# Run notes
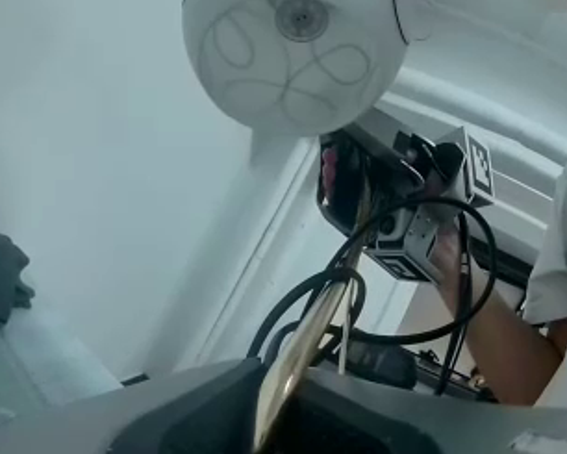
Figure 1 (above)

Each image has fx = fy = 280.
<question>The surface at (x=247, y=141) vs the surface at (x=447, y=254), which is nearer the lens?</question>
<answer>The surface at (x=447, y=254).</answer>
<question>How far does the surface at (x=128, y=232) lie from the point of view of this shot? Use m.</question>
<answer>0.92 m.</answer>
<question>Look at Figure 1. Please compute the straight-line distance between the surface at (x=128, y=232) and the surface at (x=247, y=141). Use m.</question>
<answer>0.78 m.</answer>
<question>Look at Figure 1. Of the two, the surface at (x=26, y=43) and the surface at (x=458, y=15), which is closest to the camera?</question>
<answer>The surface at (x=26, y=43).</answer>
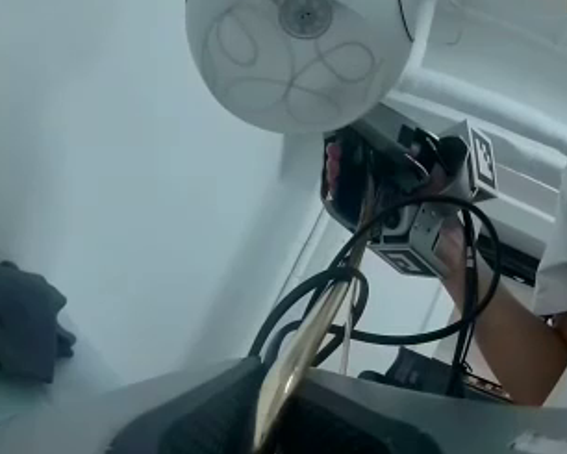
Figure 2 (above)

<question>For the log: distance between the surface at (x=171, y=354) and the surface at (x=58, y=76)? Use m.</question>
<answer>1.20 m.</answer>
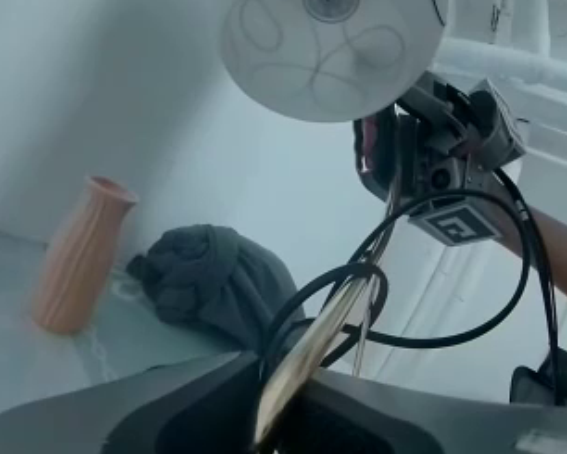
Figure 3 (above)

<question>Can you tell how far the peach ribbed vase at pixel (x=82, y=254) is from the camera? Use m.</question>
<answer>0.17 m.</answer>
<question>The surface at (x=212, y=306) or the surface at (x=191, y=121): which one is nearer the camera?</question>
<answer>The surface at (x=212, y=306).</answer>
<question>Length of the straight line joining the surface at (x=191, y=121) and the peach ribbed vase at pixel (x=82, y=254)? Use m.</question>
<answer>0.27 m.</answer>
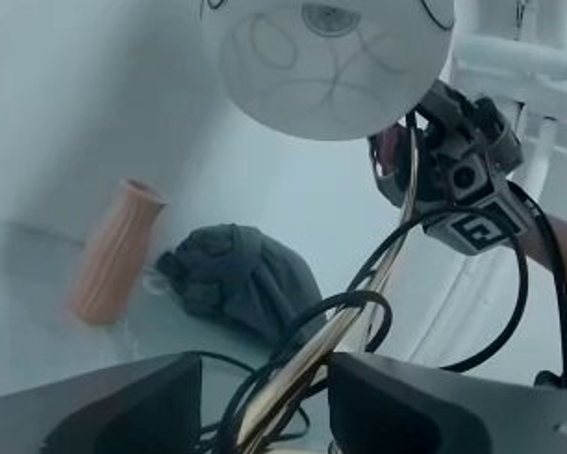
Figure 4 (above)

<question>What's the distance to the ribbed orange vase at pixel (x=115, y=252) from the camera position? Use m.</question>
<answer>0.19 m.</answer>
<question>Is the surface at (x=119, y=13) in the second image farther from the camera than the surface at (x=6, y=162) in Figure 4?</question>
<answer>Yes.</answer>
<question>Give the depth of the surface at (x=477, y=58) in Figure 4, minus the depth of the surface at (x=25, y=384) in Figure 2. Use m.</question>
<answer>0.73 m.</answer>
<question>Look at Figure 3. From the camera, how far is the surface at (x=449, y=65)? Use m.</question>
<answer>1.11 m.</answer>
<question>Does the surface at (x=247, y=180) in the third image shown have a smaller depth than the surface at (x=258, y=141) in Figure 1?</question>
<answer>Yes.</answer>
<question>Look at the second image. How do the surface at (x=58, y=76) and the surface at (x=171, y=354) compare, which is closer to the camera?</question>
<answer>The surface at (x=58, y=76).</answer>
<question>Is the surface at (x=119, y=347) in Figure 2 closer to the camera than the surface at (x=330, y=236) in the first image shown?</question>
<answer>Yes.</answer>
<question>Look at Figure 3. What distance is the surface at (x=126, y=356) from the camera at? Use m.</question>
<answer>0.20 m.</answer>
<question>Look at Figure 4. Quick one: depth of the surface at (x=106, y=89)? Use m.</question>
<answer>0.27 m.</answer>
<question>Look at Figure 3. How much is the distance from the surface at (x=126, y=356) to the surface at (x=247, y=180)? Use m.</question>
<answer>0.36 m.</answer>
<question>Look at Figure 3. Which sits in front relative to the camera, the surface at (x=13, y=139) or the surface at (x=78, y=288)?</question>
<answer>The surface at (x=78, y=288).</answer>
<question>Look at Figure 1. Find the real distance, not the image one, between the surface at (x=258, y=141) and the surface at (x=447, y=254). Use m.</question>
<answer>1.39 m.</answer>
